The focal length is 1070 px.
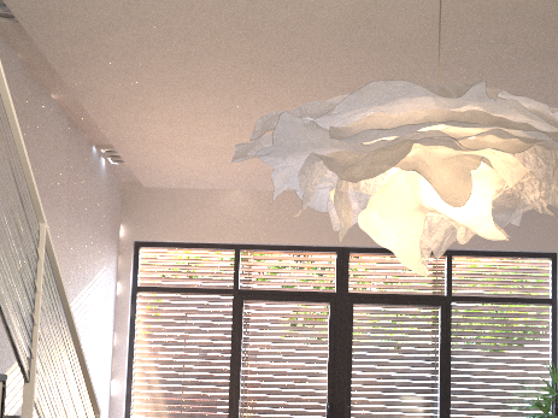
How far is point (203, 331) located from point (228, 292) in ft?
1.68

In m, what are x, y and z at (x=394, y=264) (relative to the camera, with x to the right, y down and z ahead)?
(1.25, 0.60, 11.55)

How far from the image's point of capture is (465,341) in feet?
37.3

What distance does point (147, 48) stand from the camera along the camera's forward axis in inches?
278

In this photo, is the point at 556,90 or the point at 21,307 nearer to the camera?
the point at 21,307

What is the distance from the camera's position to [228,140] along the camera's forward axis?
9283mm

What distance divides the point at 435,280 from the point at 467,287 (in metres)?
0.34

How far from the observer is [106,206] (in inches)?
426

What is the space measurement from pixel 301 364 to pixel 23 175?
7.22m

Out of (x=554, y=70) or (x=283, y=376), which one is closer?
(x=554, y=70)

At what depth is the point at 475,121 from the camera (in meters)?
2.71

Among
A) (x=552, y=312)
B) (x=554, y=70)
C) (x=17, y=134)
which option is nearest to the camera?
(x=17, y=134)

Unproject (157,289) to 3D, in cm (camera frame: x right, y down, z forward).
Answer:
(-132, 88, 1153)

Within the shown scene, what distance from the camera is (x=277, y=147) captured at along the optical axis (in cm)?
287

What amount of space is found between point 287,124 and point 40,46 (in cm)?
466

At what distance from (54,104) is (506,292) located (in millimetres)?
5358

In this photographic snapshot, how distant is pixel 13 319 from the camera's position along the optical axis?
4407 millimetres

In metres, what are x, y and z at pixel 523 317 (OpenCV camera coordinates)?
(2.61, 1.16, 11.38)

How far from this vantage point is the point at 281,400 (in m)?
11.3

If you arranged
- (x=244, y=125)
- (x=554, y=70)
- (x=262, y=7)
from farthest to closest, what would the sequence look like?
(x=244, y=125) → (x=554, y=70) → (x=262, y=7)

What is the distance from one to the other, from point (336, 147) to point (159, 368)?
29.3ft

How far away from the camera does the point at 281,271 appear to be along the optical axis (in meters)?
11.6

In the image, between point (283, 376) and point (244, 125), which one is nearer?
point (244, 125)
